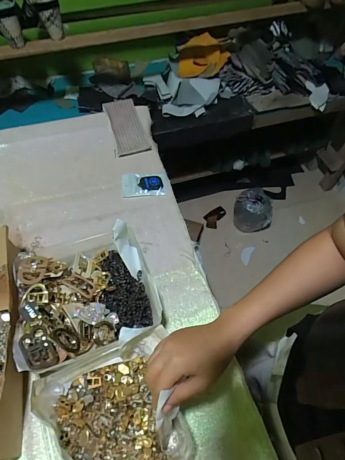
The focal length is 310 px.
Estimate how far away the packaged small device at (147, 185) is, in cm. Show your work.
Opposite edges: (121, 185), (165, 185)
Actual size ≈ 9.8 cm
Size in pixels = 165 − 121 = 44 px
Distance from the camera = focal length × actual size / size in pixels = 310 × 9.8 / 44 = 69.0 cm
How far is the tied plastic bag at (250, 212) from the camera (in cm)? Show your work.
Opposite edges: (252, 188), (252, 232)
Actual size ≈ 20.9 cm
Size in pixels = 232 − 188 = 44 px
Distance from the camera = focal length × actual size / size in pixels = 310 × 20.9 / 44 = 147.2 cm
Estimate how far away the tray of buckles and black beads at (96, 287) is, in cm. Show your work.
Opposite edges: (12, 345), (158, 294)
Actual size ≈ 25.1 cm
Size in pixels = √((158 − 12)² + (345 − 294)²) = 155 px
Distance from the camera = focal length × actual size / size in pixels = 310 × 25.1 / 155 = 50.2 cm
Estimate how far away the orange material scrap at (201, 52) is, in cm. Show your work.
Opposite edges: (178, 54), (230, 54)
Actual size ≈ 17.1 cm
Size in pixels = 230 − 178 = 52 px
Distance from the camera = focal length × actual size / size in pixels = 310 × 17.1 / 52 = 101.9 cm
